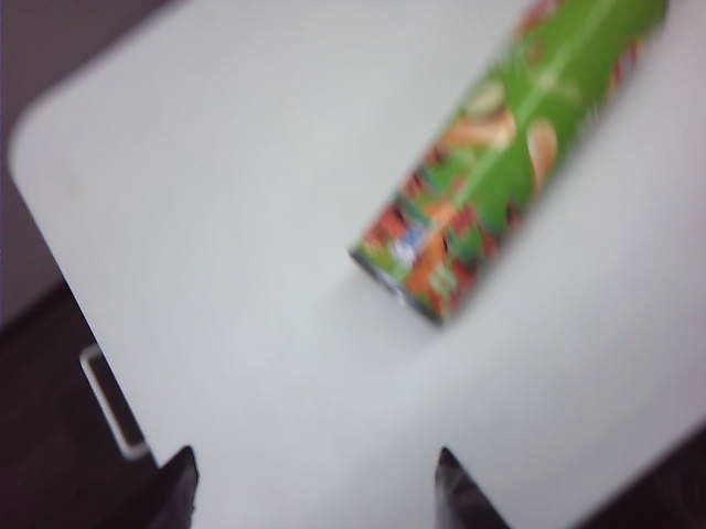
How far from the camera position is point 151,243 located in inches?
14.31

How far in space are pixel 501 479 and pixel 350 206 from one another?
188mm

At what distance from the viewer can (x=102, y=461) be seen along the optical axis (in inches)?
43.83

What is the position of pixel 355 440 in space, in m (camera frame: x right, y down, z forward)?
(-0.004, 0.104, 0.298)

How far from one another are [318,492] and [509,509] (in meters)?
0.108

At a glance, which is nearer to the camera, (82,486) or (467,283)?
(467,283)

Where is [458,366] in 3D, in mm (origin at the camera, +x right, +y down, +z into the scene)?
(57, 59, 295)

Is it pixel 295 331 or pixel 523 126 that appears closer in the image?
pixel 523 126

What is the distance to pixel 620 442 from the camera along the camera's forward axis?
10.50 inches

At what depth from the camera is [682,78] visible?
0.303 m

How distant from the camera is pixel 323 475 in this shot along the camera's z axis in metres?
0.298

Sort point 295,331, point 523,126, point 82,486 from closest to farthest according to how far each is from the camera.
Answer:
1. point 523,126
2. point 295,331
3. point 82,486

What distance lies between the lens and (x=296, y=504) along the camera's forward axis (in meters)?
0.297

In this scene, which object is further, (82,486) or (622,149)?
(82,486)

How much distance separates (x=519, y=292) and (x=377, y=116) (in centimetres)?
15.3

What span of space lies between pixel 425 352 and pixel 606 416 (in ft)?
0.335

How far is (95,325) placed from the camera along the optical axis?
35.8cm

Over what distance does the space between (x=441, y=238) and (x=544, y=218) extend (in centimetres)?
9.0

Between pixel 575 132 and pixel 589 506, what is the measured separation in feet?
0.643

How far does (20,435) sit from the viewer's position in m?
1.173

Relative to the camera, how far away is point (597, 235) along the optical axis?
0.294 meters

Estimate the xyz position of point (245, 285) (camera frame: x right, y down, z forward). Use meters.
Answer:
(-0.079, 0.014, 0.339)

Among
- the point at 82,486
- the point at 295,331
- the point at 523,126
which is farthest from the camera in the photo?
the point at 82,486
